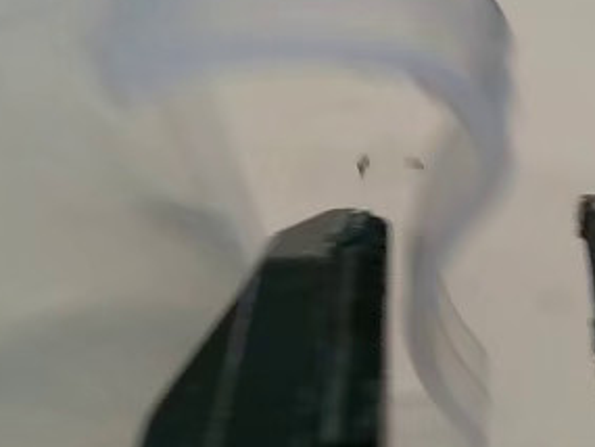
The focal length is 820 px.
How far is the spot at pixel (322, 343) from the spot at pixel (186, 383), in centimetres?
1.1 centimetres
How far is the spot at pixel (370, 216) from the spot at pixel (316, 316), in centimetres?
2.2 centimetres
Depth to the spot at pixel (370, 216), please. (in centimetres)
8.7 centimetres
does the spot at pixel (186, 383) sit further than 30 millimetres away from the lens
yes
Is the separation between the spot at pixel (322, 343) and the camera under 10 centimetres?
yes
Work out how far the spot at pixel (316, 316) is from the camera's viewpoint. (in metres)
0.068 metres
